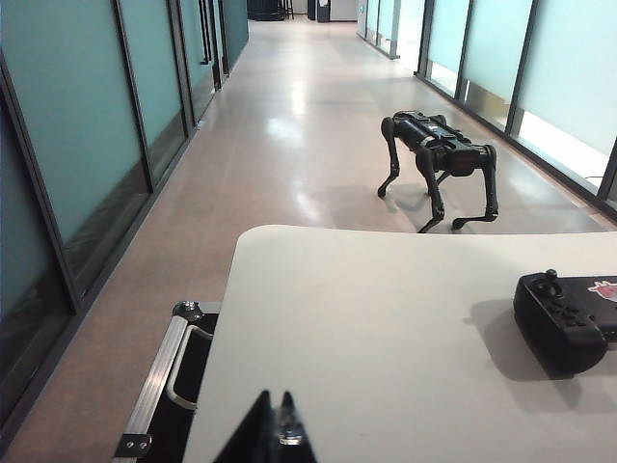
Query: Could you figure out which of pixel [111, 102] and pixel [447, 199] is farther away?
Result: pixel [447, 199]
Query: Find the distance between pixel [251, 290] and the camera. [meters] Roughly is fine. Digits only.
Result: 0.5
Query: How far does the camera sit from pixel [462, 356]? [meters] Roughly is fine. Digits only.
Result: 0.4
Query: Is pixel [269, 339] at less than 0.64 metres from the camera?
Result: Yes.
Query: What is the depth value of pixel [184, 191]? [meters] Roughly is fine. Digits only.
Result: 2.4
Query: Estimate the distance between the camera and pixel [581, 54]. [meters] Roughly is fine. Digits only.
Result: 2.4
Query: dist pixel [251, 290] to pixel [184, 191]? [meters] Roughly is fine. Digits only.
Result: 2.1
